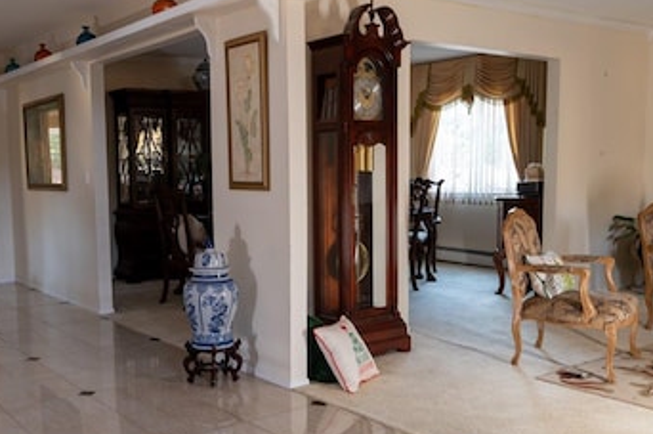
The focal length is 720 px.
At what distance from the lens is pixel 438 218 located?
30.2ft

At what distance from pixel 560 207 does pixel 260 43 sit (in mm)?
3716

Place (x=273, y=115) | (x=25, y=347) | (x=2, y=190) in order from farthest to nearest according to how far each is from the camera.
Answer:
1. (x=2, y=190)
2. (x=25, y=347)
3. (x=273, y=115)

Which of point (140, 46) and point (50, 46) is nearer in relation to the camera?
point (140, 46)

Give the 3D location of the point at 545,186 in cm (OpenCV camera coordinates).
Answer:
(200, -27, 706)

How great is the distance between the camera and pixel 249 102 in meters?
4.68

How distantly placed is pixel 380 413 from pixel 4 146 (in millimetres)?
6333

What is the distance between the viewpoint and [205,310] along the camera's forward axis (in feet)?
14.5

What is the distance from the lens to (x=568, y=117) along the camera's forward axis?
23.2 feet

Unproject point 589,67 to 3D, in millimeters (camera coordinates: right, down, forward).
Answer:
(2419, -1381, 7224)

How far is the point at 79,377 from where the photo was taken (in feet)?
15.1

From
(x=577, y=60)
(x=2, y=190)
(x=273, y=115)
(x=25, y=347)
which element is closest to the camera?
(x=273, y=115)

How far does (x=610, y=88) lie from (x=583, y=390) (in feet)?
12.9

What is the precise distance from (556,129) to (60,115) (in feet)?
15.5

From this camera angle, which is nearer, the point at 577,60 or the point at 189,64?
the point at 577,60

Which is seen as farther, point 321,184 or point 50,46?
point 50,46

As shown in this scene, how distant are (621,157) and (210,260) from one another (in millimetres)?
4981

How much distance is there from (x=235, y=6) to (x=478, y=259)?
232 inches

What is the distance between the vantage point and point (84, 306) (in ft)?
22.5

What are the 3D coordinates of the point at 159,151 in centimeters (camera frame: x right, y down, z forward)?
(-197, -76, 834)

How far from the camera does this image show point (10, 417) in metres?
3.82

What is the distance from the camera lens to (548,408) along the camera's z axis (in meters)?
4.18

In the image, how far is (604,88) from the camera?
742 centimetres
